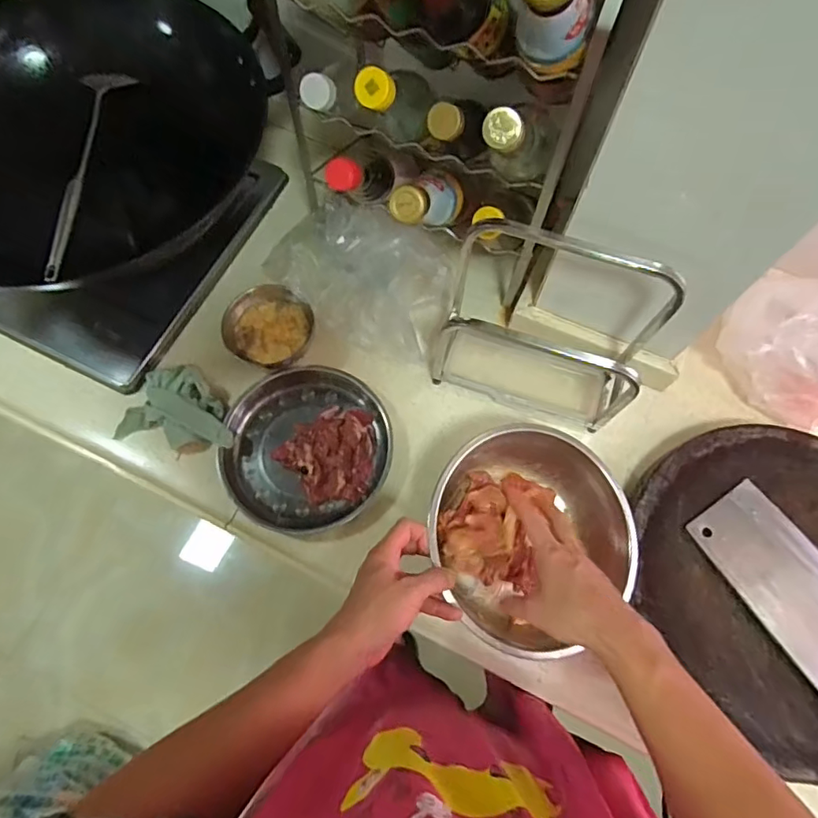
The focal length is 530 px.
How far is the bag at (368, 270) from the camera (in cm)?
68.8
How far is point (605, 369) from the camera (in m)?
0.556
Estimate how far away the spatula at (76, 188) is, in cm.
65.5
